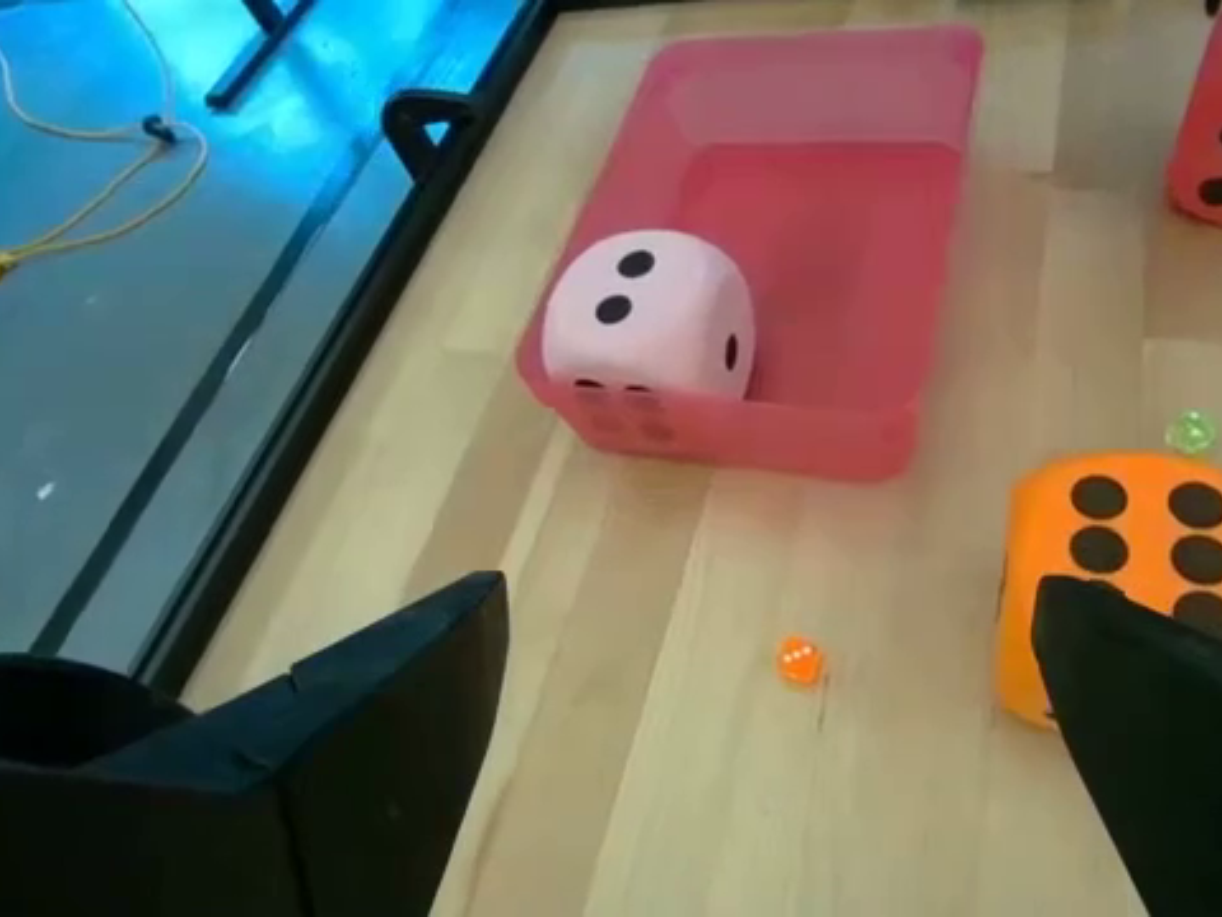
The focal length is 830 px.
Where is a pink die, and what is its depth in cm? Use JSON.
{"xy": [647, 309], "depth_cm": 35.2}
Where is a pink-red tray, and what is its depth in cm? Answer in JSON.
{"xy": [790, 143], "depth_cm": 49.2}
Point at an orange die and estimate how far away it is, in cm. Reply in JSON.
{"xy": [1134, 520], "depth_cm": 25.9}
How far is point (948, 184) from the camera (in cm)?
45.6
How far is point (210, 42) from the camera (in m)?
2.58
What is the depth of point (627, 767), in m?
0.33
